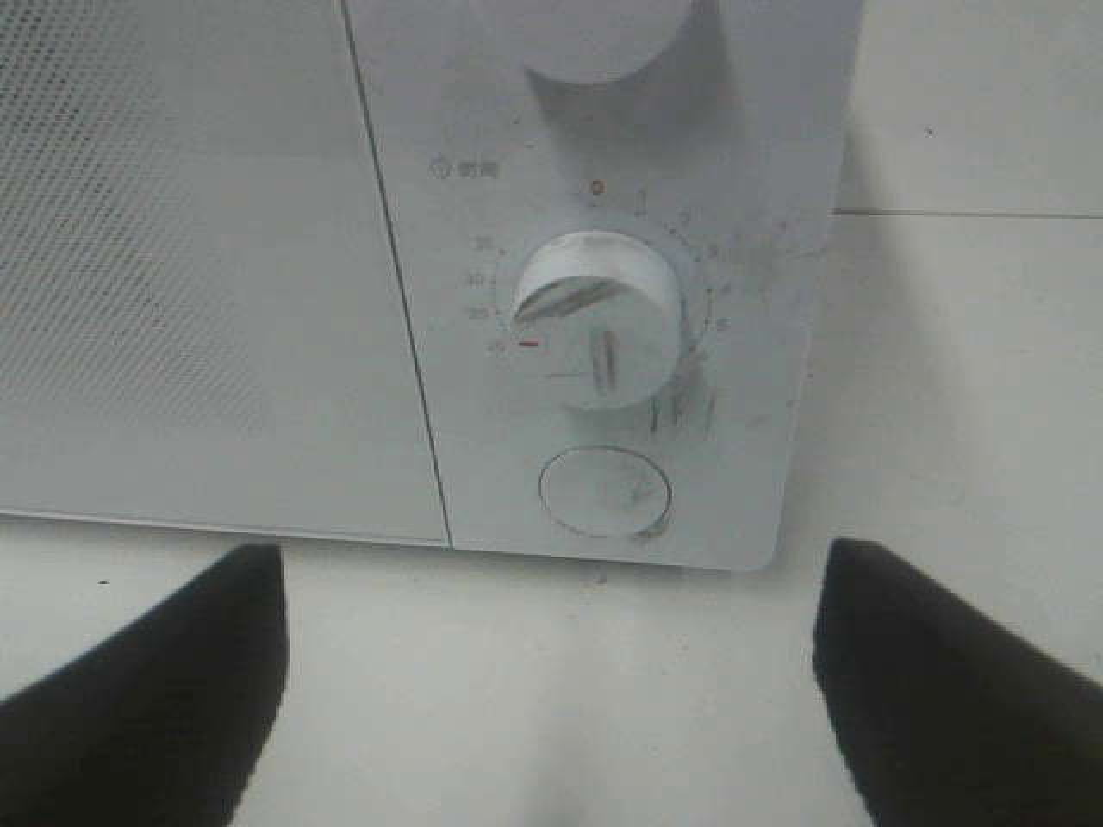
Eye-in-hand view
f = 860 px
The dial at column 595, row 317 sits 18 cm from the camera.
From the image, the width of the dial at column 595, row 317 is estimated at 4 cm.
